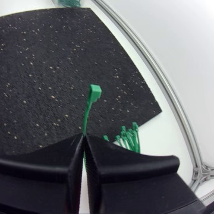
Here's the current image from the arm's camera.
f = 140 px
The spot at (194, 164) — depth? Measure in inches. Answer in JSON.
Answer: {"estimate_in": 19}
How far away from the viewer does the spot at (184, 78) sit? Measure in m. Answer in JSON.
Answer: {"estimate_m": 0.47}
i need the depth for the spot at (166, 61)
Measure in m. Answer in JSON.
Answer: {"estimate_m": 0.51}
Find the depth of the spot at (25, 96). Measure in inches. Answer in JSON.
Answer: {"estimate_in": 11}
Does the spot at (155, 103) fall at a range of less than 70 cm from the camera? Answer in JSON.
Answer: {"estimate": true}
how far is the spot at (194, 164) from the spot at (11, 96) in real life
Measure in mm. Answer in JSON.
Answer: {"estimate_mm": 721}
